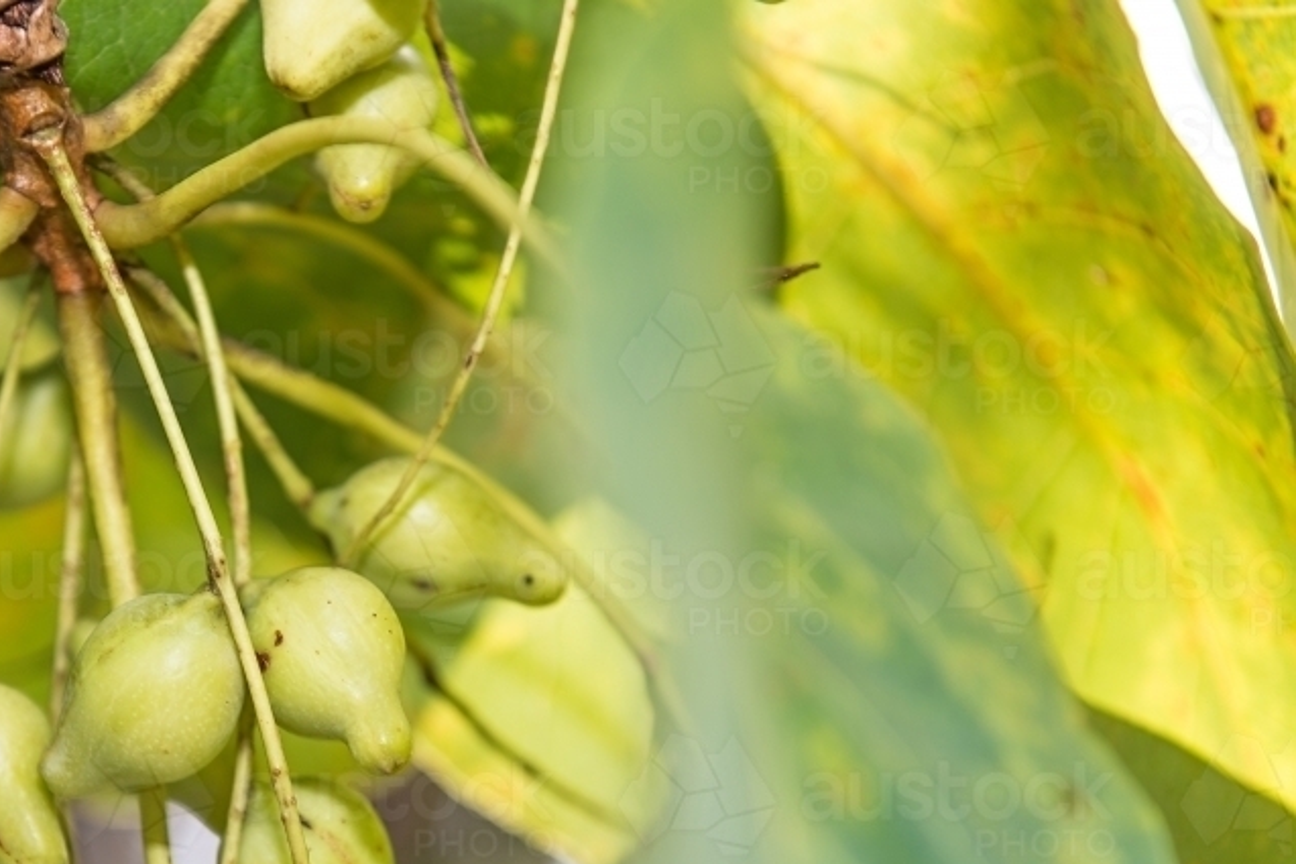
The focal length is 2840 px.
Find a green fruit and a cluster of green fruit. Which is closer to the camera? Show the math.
Green fruit: at (438, 537), depth ≈ 22.1 cm
Cluster of green fruit: at (161, 694), depth ≈ 19.3 cm
Comparison: 19.3 < 22.1
Closer: cluster of green fruit
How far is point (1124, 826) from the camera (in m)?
0.191
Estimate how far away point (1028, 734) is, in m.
0.182
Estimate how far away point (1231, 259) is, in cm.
21.5
